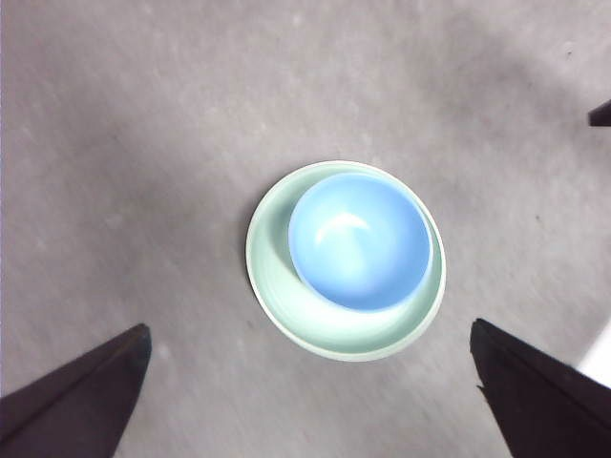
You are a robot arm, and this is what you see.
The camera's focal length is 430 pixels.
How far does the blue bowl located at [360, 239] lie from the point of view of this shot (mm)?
461 mm from the camera.
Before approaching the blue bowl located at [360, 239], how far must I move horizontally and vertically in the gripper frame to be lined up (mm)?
Move 50 mm to the right and 100 mm down.
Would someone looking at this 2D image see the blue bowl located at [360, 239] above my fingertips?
Yes.
